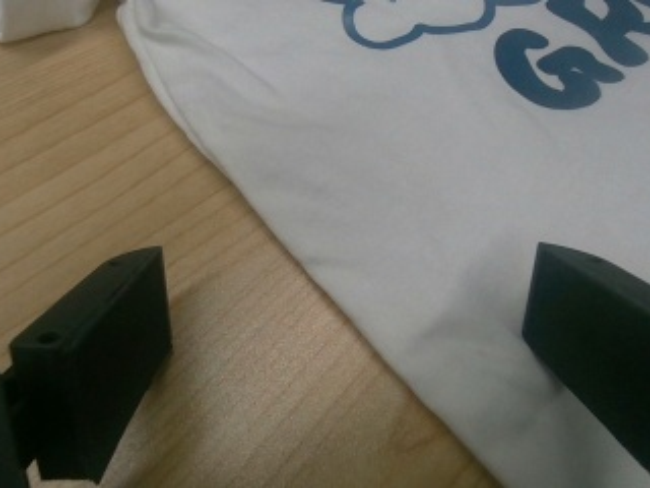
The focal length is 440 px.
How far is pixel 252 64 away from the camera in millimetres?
142

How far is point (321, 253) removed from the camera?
0.112 m

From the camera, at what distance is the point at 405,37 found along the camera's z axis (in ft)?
0.495

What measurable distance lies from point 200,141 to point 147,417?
0.076 meters

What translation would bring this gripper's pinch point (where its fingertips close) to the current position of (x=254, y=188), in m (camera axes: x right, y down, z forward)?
(-0.023, -0.023, 0.006)

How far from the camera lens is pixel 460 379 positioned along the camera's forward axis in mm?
99

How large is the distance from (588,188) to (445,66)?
57mm

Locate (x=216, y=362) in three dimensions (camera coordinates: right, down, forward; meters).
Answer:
(-0.024, 0.027, 0.098)

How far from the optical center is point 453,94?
0.457 feet

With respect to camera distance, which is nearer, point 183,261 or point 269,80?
point 183,261

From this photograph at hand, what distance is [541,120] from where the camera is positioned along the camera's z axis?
135 mm

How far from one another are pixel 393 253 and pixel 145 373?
64 mm

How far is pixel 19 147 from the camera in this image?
0.404 feet

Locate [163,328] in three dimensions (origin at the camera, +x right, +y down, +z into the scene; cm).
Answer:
(-3.4, 1.8, 9.0)

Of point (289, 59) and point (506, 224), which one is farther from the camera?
point (289, 59)

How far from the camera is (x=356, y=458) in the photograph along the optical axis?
0.090m

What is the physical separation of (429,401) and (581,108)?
0.338ft

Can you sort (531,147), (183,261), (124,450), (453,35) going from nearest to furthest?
(124,450), (183,261), (531,147), (453,35)

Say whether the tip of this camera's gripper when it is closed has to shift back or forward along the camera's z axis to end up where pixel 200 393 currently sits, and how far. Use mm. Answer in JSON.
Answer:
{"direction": "back", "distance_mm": 20}

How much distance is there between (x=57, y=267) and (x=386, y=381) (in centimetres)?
8.4

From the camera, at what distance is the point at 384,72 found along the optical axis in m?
0.143

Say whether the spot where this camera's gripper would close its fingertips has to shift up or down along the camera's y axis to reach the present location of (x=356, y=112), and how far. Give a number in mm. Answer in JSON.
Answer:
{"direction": "up", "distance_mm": 47}

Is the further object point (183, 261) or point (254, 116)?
point (254, 116)

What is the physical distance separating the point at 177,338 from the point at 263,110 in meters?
0.072

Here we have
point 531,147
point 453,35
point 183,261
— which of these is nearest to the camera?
point 183,261

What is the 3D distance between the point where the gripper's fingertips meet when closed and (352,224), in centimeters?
1.3

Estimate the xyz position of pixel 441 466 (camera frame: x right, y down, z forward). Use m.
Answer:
(0.024, 0.045, 0.091)
